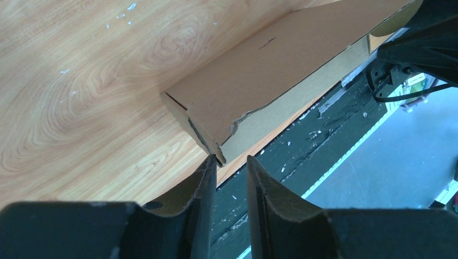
Measure the gap from the fingertips to the brown cardboard box at (236, 99). Use a full sentence.
From the end effector fingertips to the brown cardboard box at (236, 99) it is 1.5 inches.
